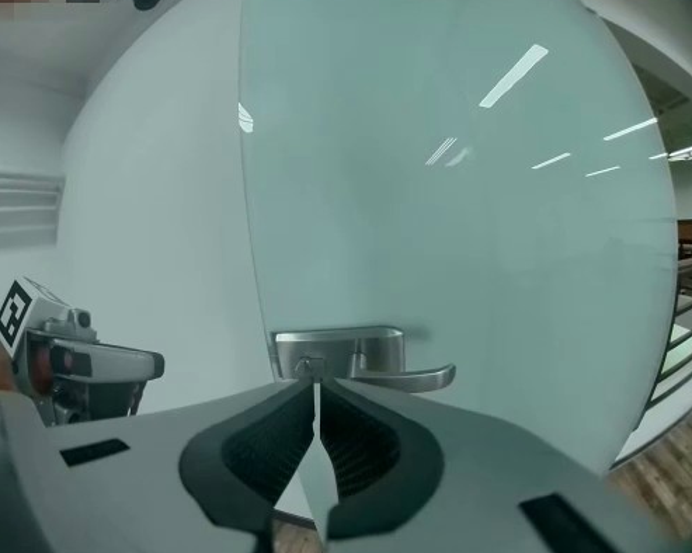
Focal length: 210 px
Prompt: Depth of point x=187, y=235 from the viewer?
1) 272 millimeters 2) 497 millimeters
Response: 1)

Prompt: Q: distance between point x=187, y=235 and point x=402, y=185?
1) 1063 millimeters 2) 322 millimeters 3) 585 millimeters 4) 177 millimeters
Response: 2)

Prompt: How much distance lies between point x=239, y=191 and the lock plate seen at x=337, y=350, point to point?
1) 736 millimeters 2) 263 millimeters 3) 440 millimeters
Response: 2)

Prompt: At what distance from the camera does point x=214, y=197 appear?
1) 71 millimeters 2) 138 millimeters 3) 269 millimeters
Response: 3)

